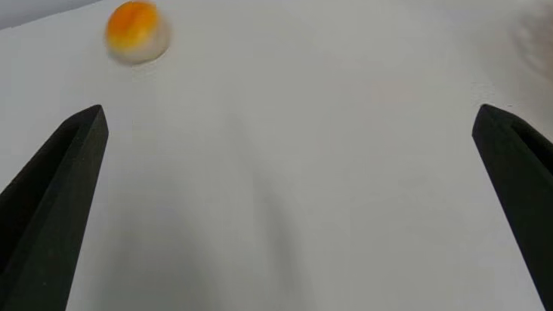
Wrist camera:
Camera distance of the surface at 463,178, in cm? about 35.0 cm
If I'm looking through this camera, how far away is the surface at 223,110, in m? about 0.415 m
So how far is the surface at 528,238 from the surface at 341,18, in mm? about 402 mm
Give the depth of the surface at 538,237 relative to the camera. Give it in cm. about 10.0 cm
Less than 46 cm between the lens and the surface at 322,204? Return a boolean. true
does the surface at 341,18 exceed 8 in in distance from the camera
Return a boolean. true
